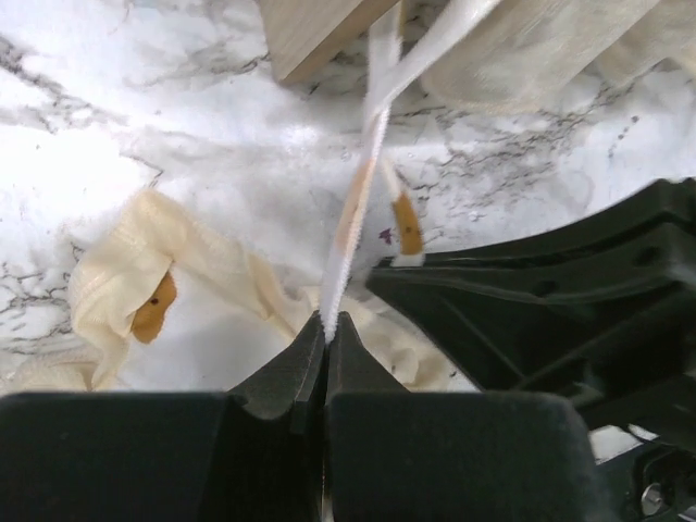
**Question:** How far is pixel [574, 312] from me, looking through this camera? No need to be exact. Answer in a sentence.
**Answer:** From the viewpoint of this photo, pixel [574, 312] is 6 in away.

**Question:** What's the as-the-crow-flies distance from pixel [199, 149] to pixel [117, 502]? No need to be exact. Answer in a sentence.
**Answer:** As the crow flies, pixel [199, 149] to pixel [117, 502] is 7 in.

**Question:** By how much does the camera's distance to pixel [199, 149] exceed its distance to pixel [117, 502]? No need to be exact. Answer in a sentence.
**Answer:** From the viewpoint, pixel [199, 149] is farther than pixel [117, 502] by approximately 6 in.

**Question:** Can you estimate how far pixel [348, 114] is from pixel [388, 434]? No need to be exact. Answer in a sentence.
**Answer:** The distance separating pixel [388, 434] and pixel [348, 114] is roughly 8 in.

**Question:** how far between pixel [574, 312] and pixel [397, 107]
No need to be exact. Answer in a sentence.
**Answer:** Taking depth into account, pixel [574, 312] and pixel [397, 107] are 6 in apart.

